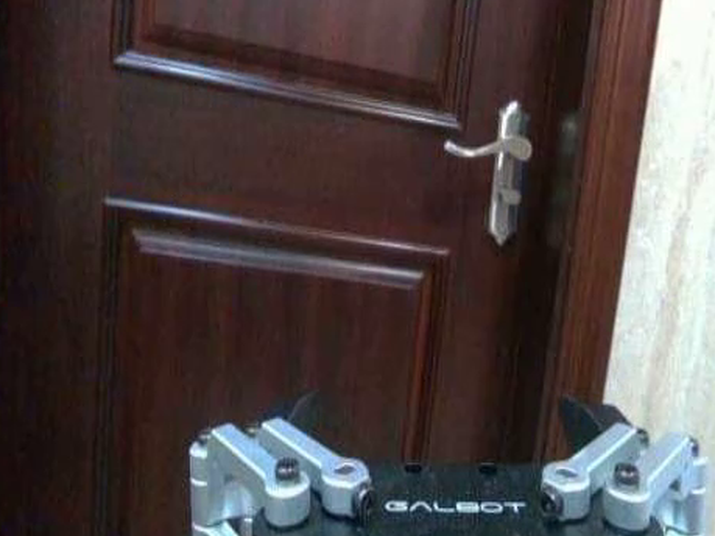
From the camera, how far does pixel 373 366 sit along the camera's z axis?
2.516 feet

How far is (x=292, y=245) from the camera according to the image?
73.4 cm

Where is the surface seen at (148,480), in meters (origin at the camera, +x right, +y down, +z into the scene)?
(-0.297, 0.228, 0.776)

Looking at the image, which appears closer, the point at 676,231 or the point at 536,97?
the point at 676,231

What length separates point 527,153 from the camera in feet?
2.23

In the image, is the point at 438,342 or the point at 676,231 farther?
the point at 438,342

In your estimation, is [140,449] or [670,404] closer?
[670,404]

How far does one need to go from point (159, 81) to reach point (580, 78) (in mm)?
554

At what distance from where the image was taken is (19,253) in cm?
71.1

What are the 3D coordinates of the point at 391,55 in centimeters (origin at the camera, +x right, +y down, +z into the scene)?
(4.9, -22.4, 70.1)

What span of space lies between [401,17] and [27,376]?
24.59 inches

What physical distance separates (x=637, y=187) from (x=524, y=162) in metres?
0.16

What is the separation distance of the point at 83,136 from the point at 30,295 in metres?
0.17

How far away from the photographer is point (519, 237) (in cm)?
74.1

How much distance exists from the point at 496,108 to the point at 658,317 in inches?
12.27

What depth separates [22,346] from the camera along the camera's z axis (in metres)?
0.73

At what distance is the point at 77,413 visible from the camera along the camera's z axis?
75.2 cm

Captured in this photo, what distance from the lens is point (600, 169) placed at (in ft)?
2.00

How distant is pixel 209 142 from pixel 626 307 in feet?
1.92

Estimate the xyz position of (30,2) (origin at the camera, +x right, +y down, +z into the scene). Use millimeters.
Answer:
(-403, -249, 665)

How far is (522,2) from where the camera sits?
2.279ft
